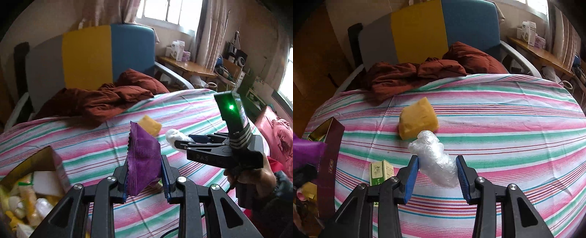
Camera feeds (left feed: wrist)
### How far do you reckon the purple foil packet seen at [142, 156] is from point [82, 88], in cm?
86.6 centimeters

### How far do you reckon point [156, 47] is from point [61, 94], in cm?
117.4 centimeters

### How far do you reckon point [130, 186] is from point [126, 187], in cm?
0.4 centimeters

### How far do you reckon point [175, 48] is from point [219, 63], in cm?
102.0 centimeters

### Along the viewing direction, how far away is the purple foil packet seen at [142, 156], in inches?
3.7 inches

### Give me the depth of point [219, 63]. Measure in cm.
135.5 centimeters

